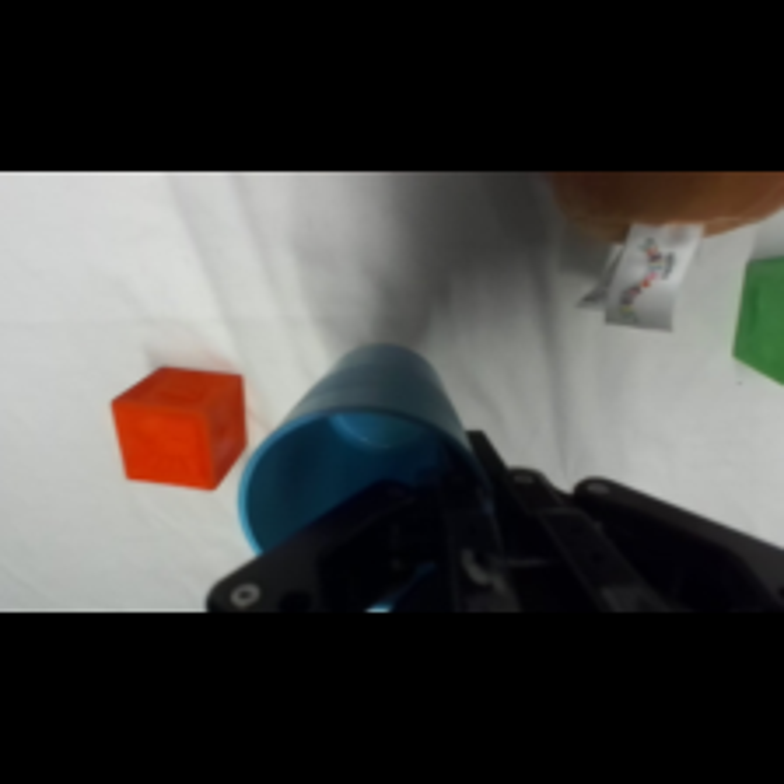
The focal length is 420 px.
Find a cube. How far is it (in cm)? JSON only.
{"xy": [180, 425], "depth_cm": 24.1}
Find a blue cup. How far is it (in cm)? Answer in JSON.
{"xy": [358, 453], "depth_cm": 19.6}
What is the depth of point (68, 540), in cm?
35.6
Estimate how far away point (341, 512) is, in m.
0.105
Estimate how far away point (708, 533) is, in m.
0.095
